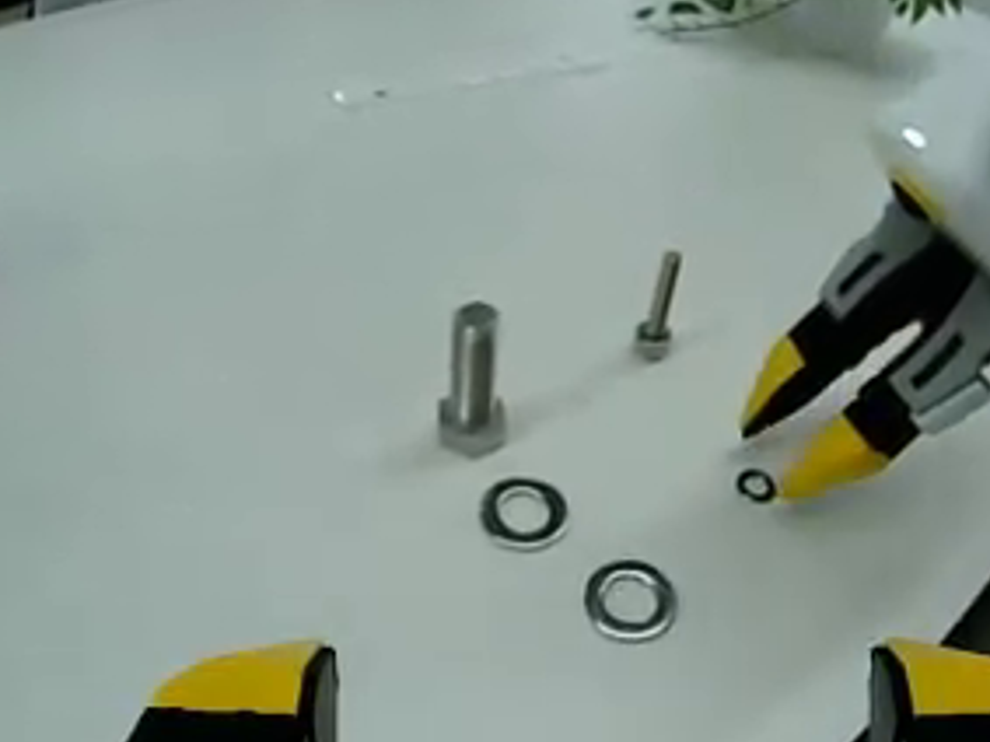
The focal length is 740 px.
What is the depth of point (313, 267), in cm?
41.3
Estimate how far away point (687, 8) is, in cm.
87.5
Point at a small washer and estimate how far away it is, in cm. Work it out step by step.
Location: (501, 491)
Opposite edges: (481, 512), (568, 512)
Span in pixels = 568 - 481 = 87 px
Physical span ≈ 3.7 cm
Distance = focal length * physical span / span in pixels = 740 * 3.7 / 87 = 31.5 cm
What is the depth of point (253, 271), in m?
0.402
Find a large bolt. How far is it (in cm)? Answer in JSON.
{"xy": [470, 418], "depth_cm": 31.5}
